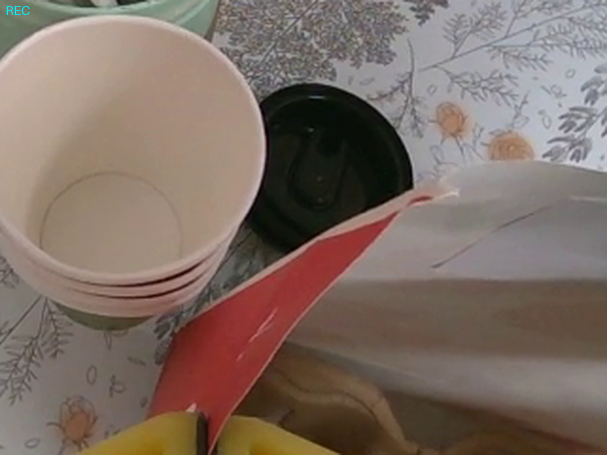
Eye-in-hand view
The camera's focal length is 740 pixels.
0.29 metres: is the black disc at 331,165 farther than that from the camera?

Yes

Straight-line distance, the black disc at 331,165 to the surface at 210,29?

Around 0.112 metres

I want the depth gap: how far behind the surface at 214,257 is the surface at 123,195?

Around 0.098 metres

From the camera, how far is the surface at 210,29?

Around 0.303 metres

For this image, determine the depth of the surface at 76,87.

Around 0.248 metres

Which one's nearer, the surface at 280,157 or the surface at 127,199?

The surface at 127,199

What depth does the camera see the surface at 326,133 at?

Around 0.390 metres

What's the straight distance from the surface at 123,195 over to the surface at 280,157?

Around 0.090 metres

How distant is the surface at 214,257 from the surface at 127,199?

Around 0.113 metres

